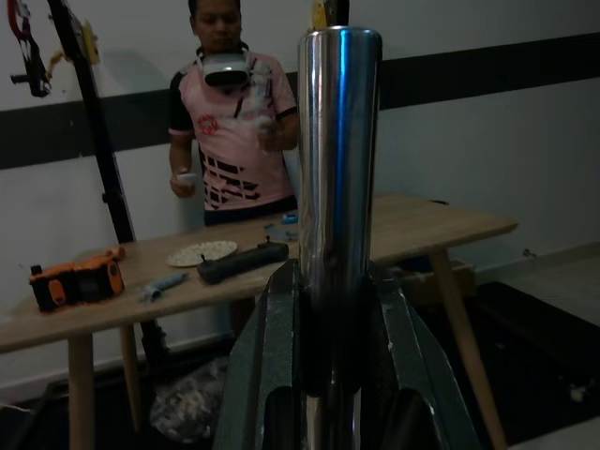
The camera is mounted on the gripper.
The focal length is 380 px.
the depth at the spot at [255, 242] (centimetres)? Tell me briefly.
The depth of the spot at [255, 242] is 98.9 centimeters.
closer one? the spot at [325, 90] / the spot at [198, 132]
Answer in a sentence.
Measured from the camera, the closer of the spot at [325, 90] and the spot at [198, 132] is the spot at [325, 90].
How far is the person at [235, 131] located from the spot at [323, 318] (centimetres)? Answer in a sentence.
A straight line from the person at [235, 131] to the spot at [323, 318] would be 114.9 centimeters long.
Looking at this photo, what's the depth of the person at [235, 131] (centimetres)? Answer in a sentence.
The distance from the camera to the person at [235, 131] is 117.0 centimeters.
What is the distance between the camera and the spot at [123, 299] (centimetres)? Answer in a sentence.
By my estimate, the spot at [123, 299] is 74.7 centimeters from the camera.
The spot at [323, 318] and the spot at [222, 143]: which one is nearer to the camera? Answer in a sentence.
Between the spot at [323, 318] and the spot at [222, 143], the one more in the foreground is the spot at [323, 318].
